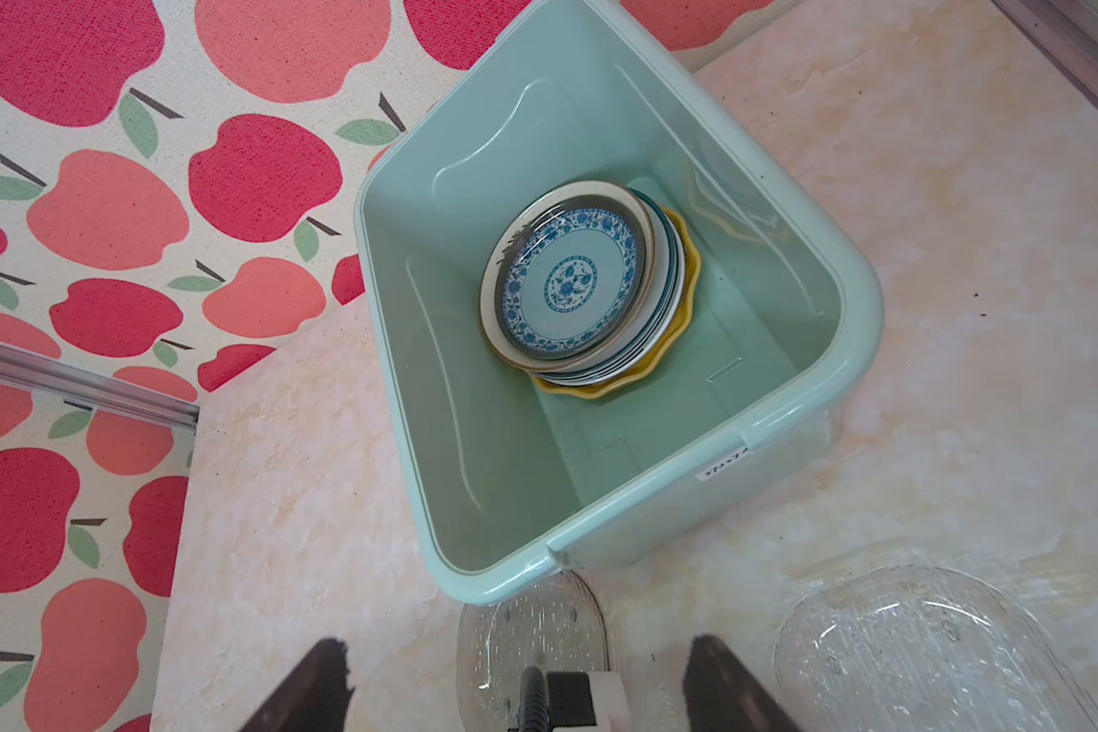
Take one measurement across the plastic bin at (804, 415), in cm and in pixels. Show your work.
Actual size ≈ 25.5 cm
Edges: (409, 492), (759, 146)
Apparent size = √((759 - 409)² + (492 - 146)²) = 492 px
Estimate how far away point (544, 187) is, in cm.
51.6
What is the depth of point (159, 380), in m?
0.879
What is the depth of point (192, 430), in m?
0.963
